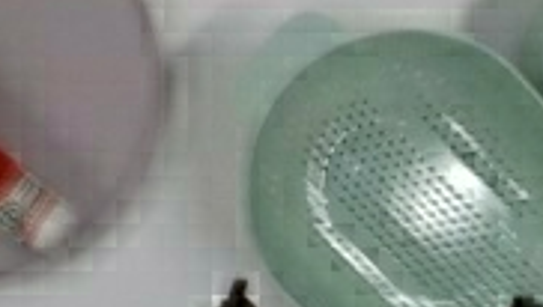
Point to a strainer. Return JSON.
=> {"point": [449, 213]}
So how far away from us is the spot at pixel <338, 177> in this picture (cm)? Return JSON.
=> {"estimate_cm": 55.8}
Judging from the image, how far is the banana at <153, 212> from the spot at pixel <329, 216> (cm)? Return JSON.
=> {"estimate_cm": null}
